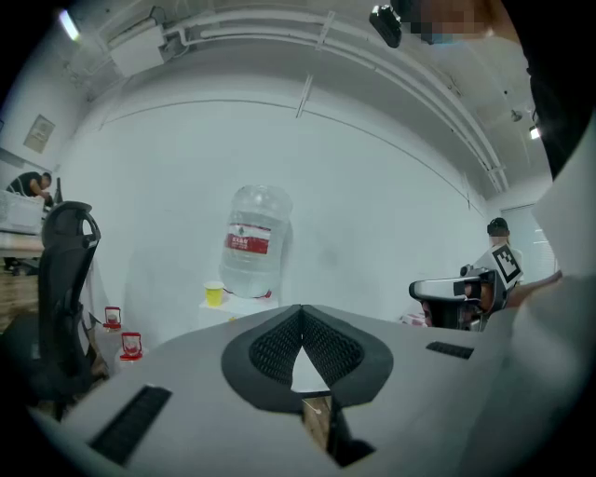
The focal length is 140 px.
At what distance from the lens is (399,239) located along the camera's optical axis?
0.913 meters

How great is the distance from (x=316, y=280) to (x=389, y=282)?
0.549 meters

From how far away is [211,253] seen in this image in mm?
709

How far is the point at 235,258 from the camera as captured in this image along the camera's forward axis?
498mm

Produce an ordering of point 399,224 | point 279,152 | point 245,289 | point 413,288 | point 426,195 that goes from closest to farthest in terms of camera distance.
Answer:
point 413,288 → point 245,289 → point 279,152 → point 399,224 → point 426,195

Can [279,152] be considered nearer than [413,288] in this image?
No

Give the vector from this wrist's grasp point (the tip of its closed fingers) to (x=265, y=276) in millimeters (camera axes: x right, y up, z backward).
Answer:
(-142, -99, -436)

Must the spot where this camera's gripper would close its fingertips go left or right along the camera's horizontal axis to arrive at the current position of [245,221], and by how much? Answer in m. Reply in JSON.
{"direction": "left", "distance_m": 0.212}

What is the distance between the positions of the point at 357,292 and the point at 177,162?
1467mm

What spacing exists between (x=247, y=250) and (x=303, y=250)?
0.365m

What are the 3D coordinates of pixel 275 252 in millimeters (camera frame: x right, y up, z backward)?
(-100, -61, -575)

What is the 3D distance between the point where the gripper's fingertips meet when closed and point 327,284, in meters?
0.741

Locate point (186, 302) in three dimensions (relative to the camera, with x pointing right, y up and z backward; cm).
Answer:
(-66.4, -37.8, -65.9)

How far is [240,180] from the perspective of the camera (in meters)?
0.767

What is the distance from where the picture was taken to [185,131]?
72.2cm

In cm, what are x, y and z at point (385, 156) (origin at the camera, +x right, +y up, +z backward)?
(71.1, 67.6, -96.9)

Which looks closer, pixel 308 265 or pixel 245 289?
pixel 245 289

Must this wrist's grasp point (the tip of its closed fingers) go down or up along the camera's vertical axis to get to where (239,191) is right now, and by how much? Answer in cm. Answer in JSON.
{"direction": "up", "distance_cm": 25.0}

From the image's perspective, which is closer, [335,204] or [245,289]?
[245,289]

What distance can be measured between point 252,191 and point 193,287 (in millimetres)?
650

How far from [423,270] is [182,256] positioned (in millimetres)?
1733

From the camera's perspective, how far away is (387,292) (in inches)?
33.95

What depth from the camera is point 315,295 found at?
0.783m

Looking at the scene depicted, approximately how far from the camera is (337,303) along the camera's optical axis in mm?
800

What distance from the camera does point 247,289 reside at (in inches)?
20.55

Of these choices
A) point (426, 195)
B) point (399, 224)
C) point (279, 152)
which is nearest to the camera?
point (279, 152)

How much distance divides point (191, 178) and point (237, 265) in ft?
2.252
